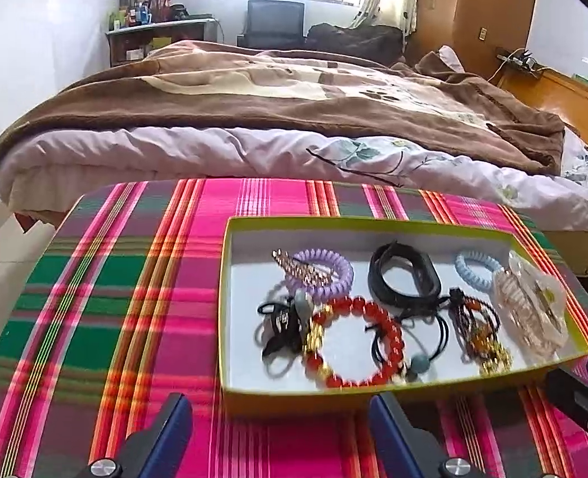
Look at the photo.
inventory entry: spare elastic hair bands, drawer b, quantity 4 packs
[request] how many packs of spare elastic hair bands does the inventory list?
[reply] the inventory lists 4 packs of spare elastic hair bands.
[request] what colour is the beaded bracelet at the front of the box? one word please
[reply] red
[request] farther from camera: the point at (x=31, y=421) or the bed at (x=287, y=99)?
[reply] the bed at (x=287, y=99)
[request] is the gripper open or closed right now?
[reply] it's open
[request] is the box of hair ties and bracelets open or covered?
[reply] it's open at the top, with the things inside in plain view.
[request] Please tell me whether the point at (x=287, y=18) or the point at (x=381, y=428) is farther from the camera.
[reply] the point at (x=287, y=18)
